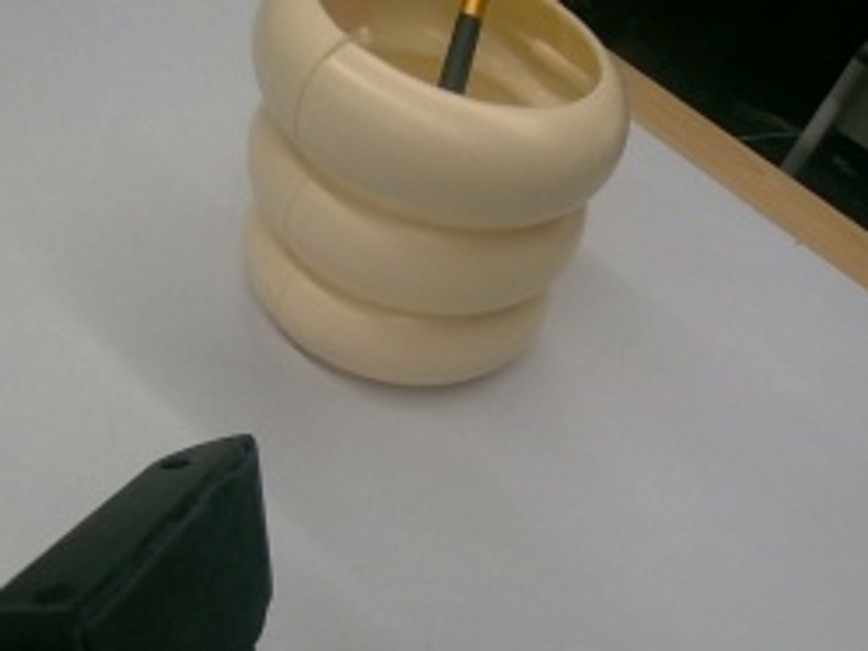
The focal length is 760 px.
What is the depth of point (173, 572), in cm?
7.2
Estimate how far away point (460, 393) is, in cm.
25.5
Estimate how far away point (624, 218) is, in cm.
35.0
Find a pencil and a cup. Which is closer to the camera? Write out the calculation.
Pencil: at (463, 43), depth ≈ 21.4 cm
Cup: at (428, 187), depth ≈ 18.2 cm
Depths: 18.2 < 21.4
Answer: cup
